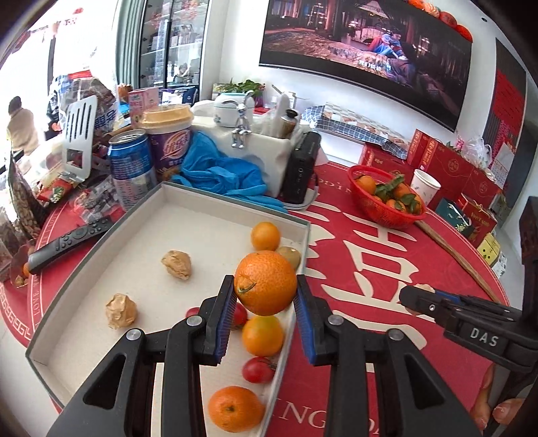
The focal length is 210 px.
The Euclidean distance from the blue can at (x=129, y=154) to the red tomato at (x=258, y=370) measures 26.3 cm.
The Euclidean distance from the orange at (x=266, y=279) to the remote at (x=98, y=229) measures 24.9 cm.
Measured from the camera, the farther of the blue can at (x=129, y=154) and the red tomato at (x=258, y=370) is the blue can.
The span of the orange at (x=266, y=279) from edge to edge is 3.2 cm.
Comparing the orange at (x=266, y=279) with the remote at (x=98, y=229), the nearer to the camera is the orange.
